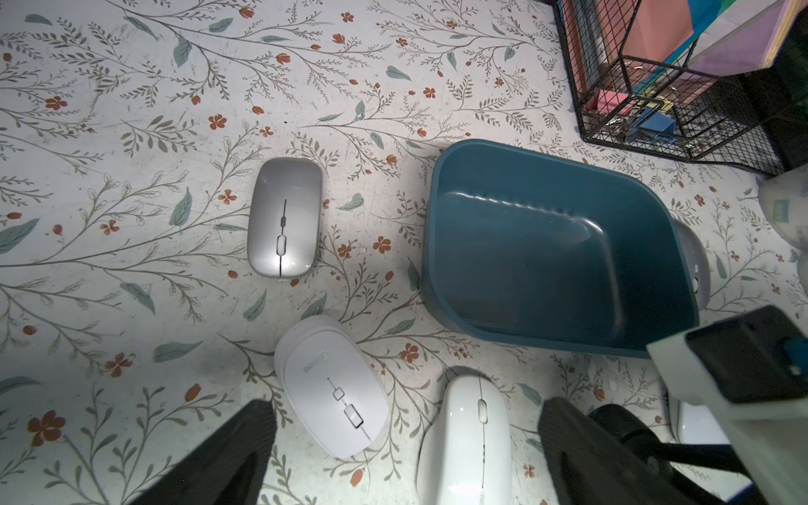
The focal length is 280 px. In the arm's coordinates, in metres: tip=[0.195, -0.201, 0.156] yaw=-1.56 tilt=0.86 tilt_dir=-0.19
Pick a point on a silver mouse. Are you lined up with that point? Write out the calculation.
Silver mouse: pixel (284, 209)
Spot straight below the gripper: (365, 389)
Offset right in the image ≈ -0.074 m
Offset up in the image ≈ 0.129 m
Image right, in the arm's axes = (cos(yaw), sin(yaw)) = (cos(-1.56), sin(-1.56)) = (0.011, -1.000)
Image up, in the arm's axes = (-sin(yaw), cos(yaw)) = (1.000, 0.011)
Move = offset right * image right + offset up * image up = -0.074 * (0.011, -1.000) + 0.129 * (1.000, 0.011) = (0.128, 0.075) m
New position = tip + move = (0.195, -0.201) + (0.128, 0.075) = (0.323, -0.126) m
Length of the move = sqrt(0.128^2 + 0.075^2) = 0.148 m
Lined up (within 0.02 m)? 0.148 >= 0.02, so no
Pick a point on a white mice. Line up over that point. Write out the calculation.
White mice: pixel (464, 461)
Spot straight below the gripper: (365, 389)
Offset right in the image ≈ 0.071 m
Offset up in the image ≈ -0.045 m
Image right, in the arm's axes = (cos(yaw), sin(yaw)) = (cos(-1.56), sin(-1.56)) = (0.011, -1.000)
Image up, in the arm's axes = (-sin(yaw), cos(yaw)) = (1.000, 0.011)
Move = offset right * image right + offset up * image up = 0.071 * (0.011, -1.000) + (-0.045) * (1.000, 0.011) = (-0.044, -0.071) m
New position = tip + move = (0.195, -0.201) + (-0.044, -0.071) = (0.151, -0.272) m
Length of the move = sqrt((-0.044)^2 + (-0.071)^2) = 0.084 m
Lined up to begin with (within 0.02 m)? 0.084 >= 0.02, so no
